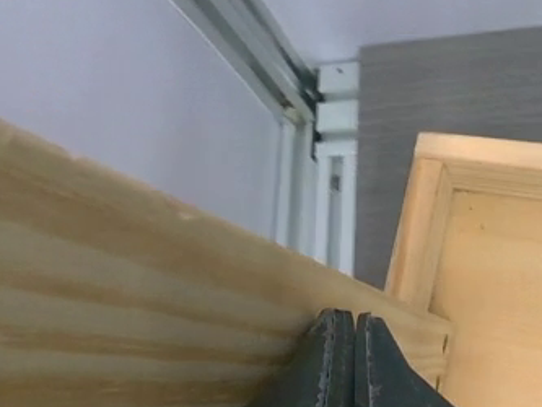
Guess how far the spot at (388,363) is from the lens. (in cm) 10.2 centimeters
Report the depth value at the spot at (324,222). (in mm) 413 millimeters
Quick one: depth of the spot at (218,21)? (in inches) 14.5 inches
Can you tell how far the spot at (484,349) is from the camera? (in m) 0.261 meters
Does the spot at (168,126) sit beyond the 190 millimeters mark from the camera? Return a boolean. true
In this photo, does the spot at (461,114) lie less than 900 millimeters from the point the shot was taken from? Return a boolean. true
